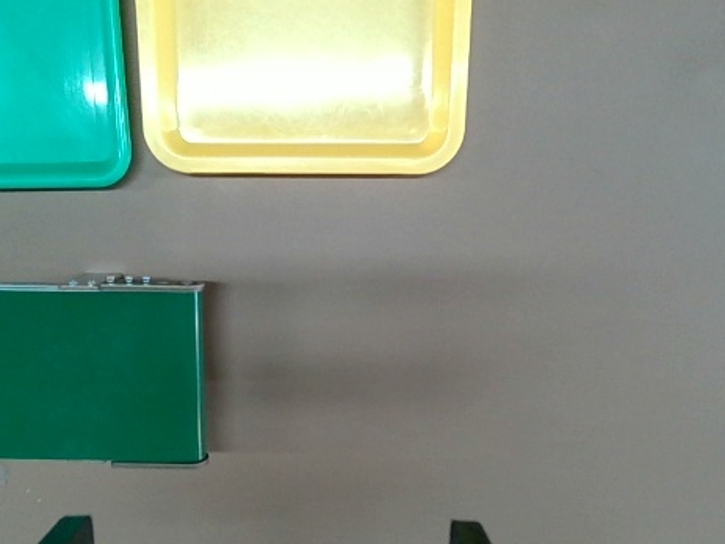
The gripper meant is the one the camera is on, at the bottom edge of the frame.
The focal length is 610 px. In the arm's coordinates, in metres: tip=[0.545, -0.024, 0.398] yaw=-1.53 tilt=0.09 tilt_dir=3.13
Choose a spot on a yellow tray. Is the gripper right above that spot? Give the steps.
Yellow tray: pixel (301, 54)
Going straight down, the gripper lands at: (303, 291)
Offset right in the picture ~ 0.001 m
Offset up in the picture ~ 0.204 m
Picture right, in the arm's axes = (cos(yaw), sin(yaw)) = (cos(-1.53), sin(-1.53)) = (0.041, -0.999)
Picture up, in the arm's axes = (-sin(yaw), cos(yaw)) = (0.999, 0.041)
Move = offset right * picture right + offset up * picture up = 0.001 * (0.041, -0.999) + 0.204 * (0.999, 0.041) = (0.204, 0.007) m
Target = tip + move = (0.545, -0.024) + (0.204, 0.007) = (0.749, -0.017) m
Distance to move = sqrt(0.204**2 + 0.007**2) = 0.204 m
Lined up (within 0.02 m)? 0.204 >= 0.02, so no
